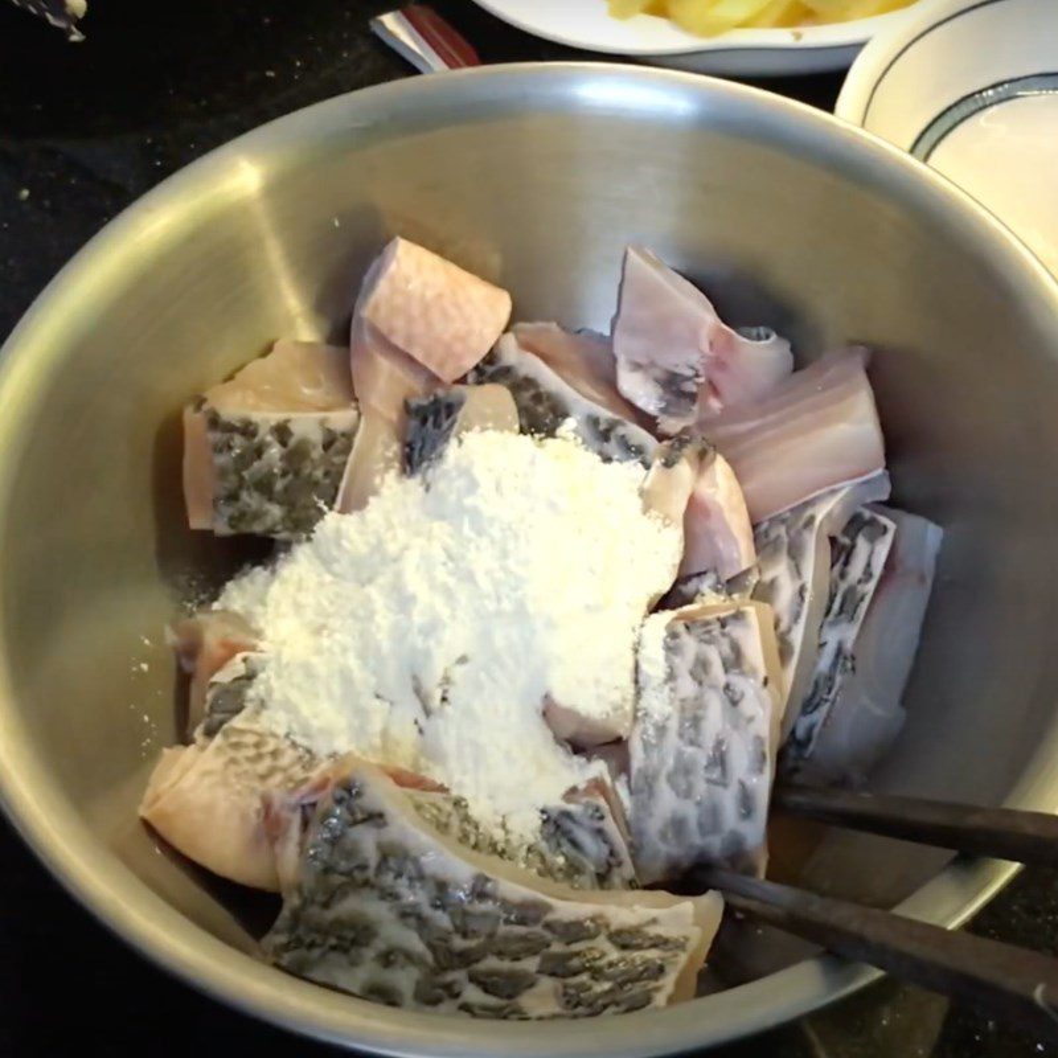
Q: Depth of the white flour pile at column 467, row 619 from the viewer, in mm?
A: 408 millimetres
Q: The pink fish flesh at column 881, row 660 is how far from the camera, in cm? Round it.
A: 42 centimetres
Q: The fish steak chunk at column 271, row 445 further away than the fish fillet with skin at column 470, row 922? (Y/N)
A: Y
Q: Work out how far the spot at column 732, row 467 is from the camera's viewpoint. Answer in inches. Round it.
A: 18 inches
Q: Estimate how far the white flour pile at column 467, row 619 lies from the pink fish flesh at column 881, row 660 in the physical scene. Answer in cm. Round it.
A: 10 centimetres
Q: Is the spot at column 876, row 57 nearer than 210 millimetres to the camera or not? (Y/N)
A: N
